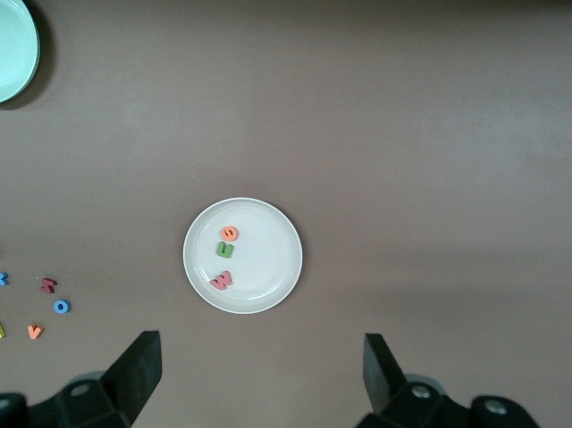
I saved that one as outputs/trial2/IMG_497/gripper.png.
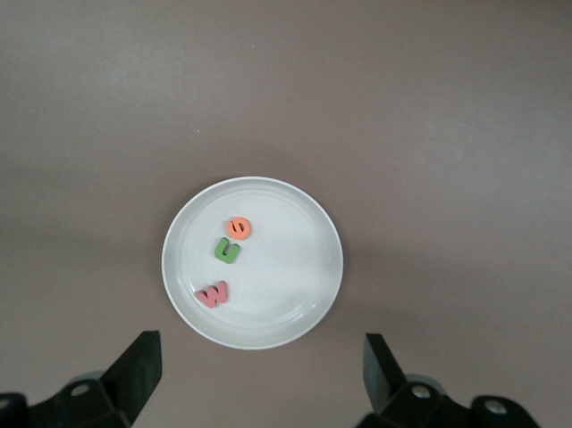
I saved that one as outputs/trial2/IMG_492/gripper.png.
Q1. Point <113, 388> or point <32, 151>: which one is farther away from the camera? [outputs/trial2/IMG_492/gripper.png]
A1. point <32, 151>

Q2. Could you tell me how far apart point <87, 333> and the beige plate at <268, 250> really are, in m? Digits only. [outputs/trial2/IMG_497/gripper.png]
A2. 0.372

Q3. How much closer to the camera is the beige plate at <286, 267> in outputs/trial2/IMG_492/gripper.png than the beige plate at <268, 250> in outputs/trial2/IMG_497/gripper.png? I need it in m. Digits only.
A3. 0.189

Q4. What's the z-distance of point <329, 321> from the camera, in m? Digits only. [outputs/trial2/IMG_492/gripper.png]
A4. 0.420

